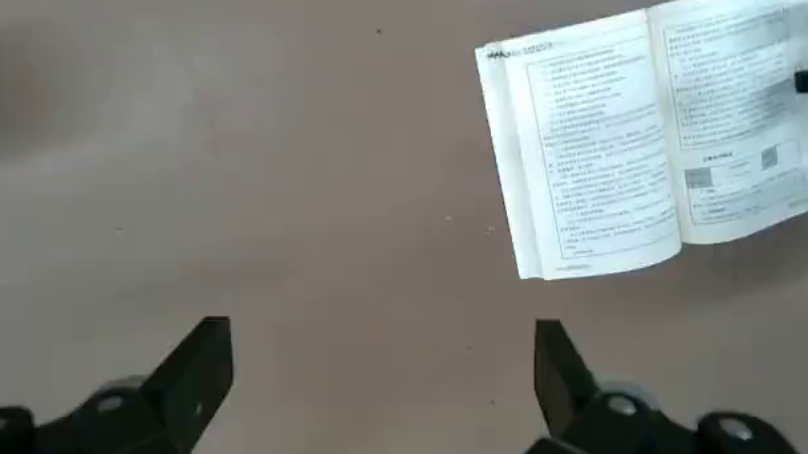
In order to align with the book, should the arm translate left or right?
=> right
lateral offset of the printed page seen at column 575, row 118 from the gripper fingers (millimeters)?
=> right: 150
How far forward until the jaws are level with the book (millimeters)? Leave out the unit.
=> 331
In the gripper's frame, where vertically is the book compared with the gripper's line of pointing (millimeters)?
=> up: 35
how far forward along the gripper's axis is the printed page seen at column 575, row 118 relative to the finger tips
Measure in millimeters. Leave out the unit.
=> 322
